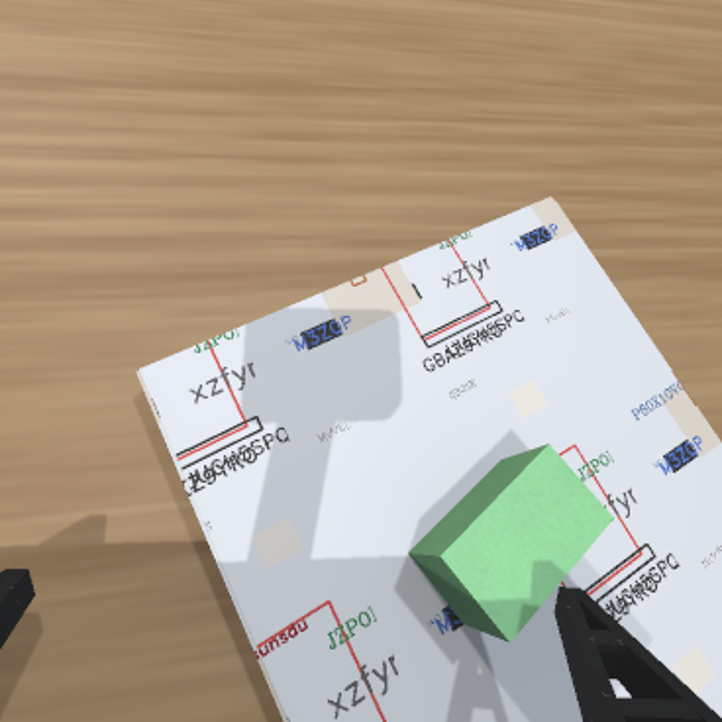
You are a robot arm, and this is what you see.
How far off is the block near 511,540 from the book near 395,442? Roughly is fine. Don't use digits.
Four centimetres.
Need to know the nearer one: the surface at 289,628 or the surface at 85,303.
The surface at 289,628.
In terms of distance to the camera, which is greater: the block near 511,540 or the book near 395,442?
The book.
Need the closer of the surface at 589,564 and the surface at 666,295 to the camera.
The surface at 589,564.
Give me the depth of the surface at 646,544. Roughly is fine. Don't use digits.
Sixteen centimetres.
